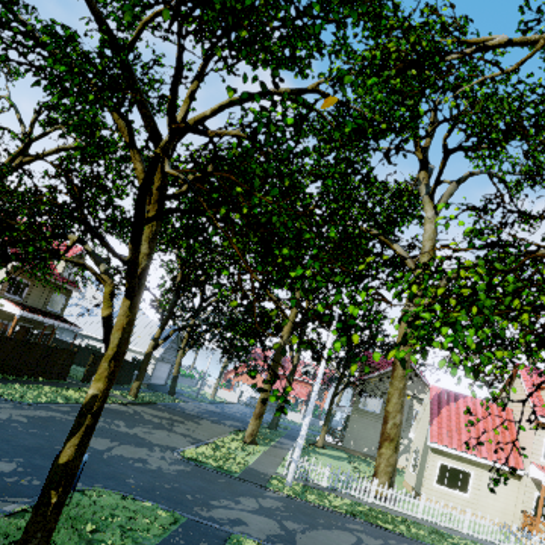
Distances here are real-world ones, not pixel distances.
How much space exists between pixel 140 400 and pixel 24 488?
2540cm

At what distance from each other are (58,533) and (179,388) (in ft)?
171

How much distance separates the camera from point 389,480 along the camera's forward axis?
947 inches

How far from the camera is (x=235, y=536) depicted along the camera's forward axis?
1259 centimetres

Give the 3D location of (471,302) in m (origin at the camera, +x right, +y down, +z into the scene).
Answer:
(2.58, 0.38, 6.06)

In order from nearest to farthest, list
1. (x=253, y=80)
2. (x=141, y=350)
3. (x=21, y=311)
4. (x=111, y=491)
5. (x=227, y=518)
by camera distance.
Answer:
(x=253, y=80) < (x=111, y=491) < (x=227, y=518) < (x=21, y=311) < (x=141, y=350)

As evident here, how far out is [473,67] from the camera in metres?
23.1

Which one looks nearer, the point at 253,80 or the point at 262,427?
the point at 253,80

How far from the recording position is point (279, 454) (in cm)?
2936

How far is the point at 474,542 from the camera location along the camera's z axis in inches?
807

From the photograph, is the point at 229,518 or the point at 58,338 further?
the point at 58,338

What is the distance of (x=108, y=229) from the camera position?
3363 cm

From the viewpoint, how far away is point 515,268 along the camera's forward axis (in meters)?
5.59

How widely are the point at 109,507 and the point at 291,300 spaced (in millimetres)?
9187

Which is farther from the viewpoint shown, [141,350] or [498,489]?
[141,350]

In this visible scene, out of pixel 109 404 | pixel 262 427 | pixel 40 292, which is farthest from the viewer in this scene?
pixel 262 427

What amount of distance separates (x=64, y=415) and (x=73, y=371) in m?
19.9

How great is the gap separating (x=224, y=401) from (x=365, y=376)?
84.4 ft

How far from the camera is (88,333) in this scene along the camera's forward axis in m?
49.6

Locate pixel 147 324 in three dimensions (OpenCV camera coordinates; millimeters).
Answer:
(-12894, 5523, 52058)

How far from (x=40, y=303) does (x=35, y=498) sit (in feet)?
93.3

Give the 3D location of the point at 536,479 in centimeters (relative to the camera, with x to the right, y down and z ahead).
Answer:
(1424, 1110, 2504)

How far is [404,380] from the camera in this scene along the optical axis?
25068 millimetres
